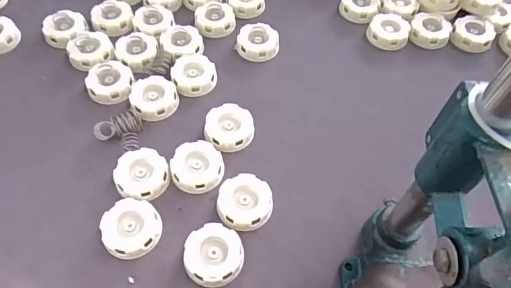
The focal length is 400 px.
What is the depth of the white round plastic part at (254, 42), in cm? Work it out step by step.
Edge pixels: (234, 45), (279, 45)
True size ≈ 6.7 cm
Size in the image = 279 − 234 = 45 px
Distance = focal length × true size ÷ size in the image = 400 × 6.7 ÷ 45 = 59.6 cm
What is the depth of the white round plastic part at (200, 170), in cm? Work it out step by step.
Edge pixels: (169, 166), (224, 166)
True size ≈ 6.6 cm
Size in the image = 224 − 169 = 55 px
Distance = focal length × true size ÷ size in the image = 400 × 6.6 ÷ 55 = 48.0 cm
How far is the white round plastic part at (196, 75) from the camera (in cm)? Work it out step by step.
Edge pixels: (170, 75), (217, 75)
True size ≈ 6.6 cm
Size in the image = 217 − 170 = 47 px
Distance = focal length × true size ÷ size in the image = 400 × 6.6 ÷ 47 = 56.2 cm
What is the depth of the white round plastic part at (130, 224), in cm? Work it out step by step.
Edge pixels: (99, 228), (162, 228)
True size ≈ 7.0 cm
Size in the image = 162 − 99 = 63 px
Distance = focal length × true size ÷ size in the image = 400 × 7.0 ÷ 63 = 44.4 cm
